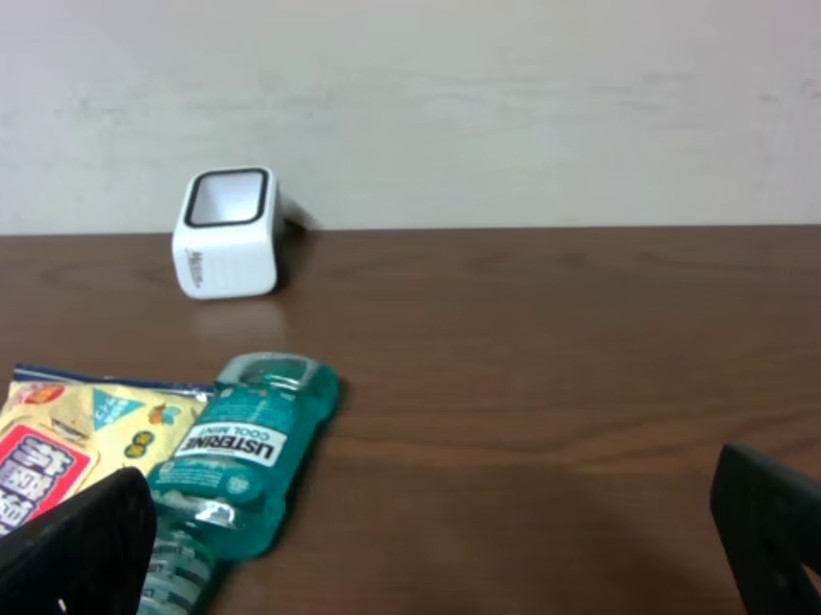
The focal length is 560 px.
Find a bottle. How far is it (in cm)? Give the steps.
Location: (223, 484)
Edges: (169, 459), (284, 512)
Apparent size = sqrt((284 - 169)**2 + (512 - 459)**2) = 127 px
Real size ~ 6.3 cm
Depth = focal length * real size / apparent size = 560 * 6.3 / 127 = 27.8 cm
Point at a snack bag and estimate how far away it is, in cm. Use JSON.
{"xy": [74, 433], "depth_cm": 30.0}
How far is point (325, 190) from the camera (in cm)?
60.3
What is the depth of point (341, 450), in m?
0.337
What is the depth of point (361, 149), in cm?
57.4
